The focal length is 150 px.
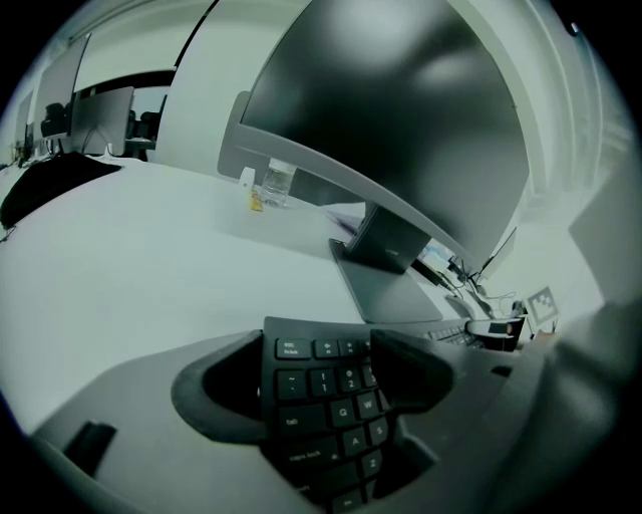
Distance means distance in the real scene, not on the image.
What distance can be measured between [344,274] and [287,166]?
268 mm

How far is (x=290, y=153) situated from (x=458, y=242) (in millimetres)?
281

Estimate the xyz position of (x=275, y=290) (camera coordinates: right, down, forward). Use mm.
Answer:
(-48, 36, 154)

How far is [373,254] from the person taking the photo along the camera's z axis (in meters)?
0.273

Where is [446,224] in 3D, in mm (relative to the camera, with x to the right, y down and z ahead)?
(177, -45, 175)

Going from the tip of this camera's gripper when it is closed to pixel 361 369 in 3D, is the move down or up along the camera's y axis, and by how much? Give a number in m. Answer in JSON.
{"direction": "down", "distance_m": 0.022}

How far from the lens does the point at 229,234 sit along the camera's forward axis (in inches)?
7.76

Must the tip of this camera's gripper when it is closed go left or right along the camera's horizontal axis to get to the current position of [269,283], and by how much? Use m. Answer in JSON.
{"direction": "left", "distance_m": 0.064}

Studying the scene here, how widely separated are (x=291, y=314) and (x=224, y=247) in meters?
0.120

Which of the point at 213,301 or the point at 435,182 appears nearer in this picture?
the point at 213,301

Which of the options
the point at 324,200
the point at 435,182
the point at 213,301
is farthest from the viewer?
the point at 324,200

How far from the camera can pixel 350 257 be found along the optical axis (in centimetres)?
26.8

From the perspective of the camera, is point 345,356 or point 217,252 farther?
point 217,252

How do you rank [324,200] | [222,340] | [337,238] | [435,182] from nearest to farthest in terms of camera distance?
1. [222,340]
2. [435,182]
3. [337,238]
4. [324,200]

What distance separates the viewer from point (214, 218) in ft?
0.699

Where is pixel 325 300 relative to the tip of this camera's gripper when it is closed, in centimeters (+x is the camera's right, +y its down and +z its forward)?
(-0.2, -0.2, 6.3)

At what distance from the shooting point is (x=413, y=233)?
0.863 ft

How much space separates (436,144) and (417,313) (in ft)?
0.764

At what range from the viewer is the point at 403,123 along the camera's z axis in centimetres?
9.9

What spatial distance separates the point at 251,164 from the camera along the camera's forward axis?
0.365 meters

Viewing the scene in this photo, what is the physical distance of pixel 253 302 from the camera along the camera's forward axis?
0.132 meters

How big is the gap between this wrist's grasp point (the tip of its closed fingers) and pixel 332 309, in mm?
56

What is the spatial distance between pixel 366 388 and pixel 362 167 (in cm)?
16.6

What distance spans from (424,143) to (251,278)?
0.745ft

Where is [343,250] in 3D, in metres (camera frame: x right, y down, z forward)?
(0.043, -0.011, 0.282)

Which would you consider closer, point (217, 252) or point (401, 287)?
point (217, 252)

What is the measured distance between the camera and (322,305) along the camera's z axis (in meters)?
0.164
